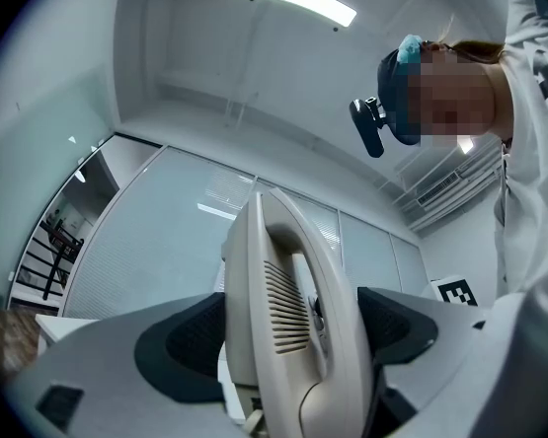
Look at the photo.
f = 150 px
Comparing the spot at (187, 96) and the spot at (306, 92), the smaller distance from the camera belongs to the spot at (306, 92).
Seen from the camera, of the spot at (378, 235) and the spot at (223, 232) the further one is the spot at (378, 235).
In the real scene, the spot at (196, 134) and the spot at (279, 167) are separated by 1.09 m, point to point.
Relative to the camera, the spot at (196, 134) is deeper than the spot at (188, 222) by 0.47 m.
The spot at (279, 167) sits 1.72 m from the camera.
